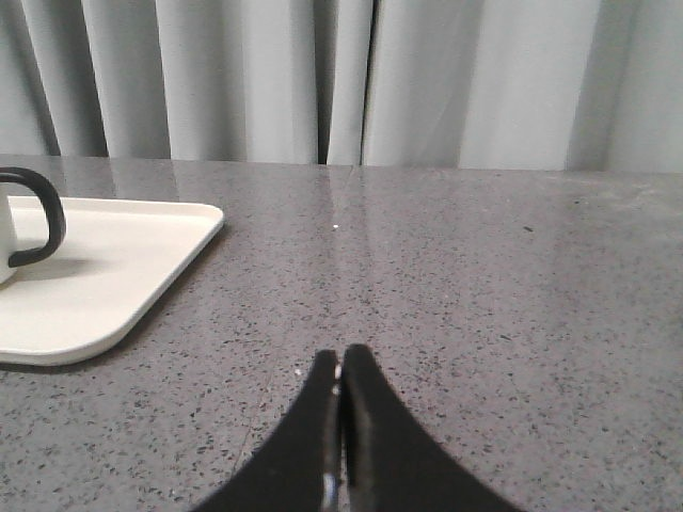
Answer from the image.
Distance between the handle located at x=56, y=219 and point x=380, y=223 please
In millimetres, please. Estimated: 249 mm.
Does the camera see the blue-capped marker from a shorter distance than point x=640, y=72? I can't find the blue-capped marker in this picture.
